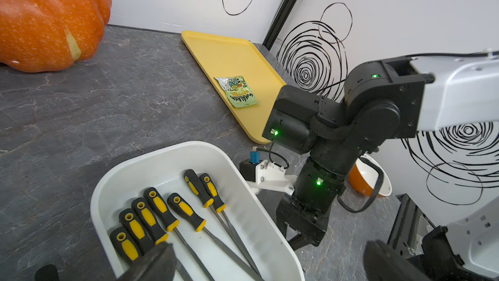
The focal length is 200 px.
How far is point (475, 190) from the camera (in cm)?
55.6
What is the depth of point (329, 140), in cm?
24.7
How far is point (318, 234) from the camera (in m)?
0.252
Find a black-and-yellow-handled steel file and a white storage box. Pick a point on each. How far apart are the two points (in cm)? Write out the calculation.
Black-and-yellow-handled steel file: pixel (154, 199), depth ≈ 26.8 cm
White storage box: pixel (156, 168), depth ≈ 27.5 cm
Gap in the image plane ≈ 3.6 cm
Depth gap = 27.5 - 26.8 = 0.7 cm
Distance = √(gap in the image plane² + depth gap²) = √(3.6² + 0.7²) = 3.7 cm
